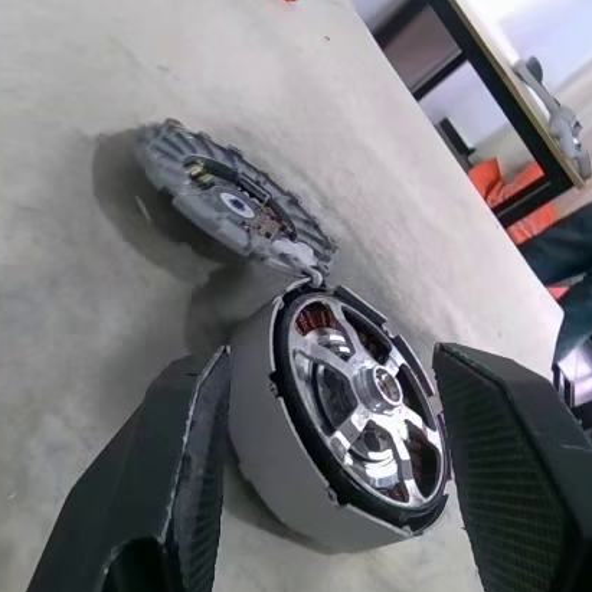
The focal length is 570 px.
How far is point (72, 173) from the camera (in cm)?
18.8
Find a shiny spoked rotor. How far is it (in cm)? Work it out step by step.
Position in the image: (362, 391)
Edges: (326, 294), (406, 509)
Size in pixels = sqrt((406 - 326)^2 + (509 - 294)^2) = 229 px
True size ≈ 7.9 cm
Depth = focal length * true size / size in pixels = 570 * 7.9 / 229 = 19.7 cm
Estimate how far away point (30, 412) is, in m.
0.139
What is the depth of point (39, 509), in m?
0.129
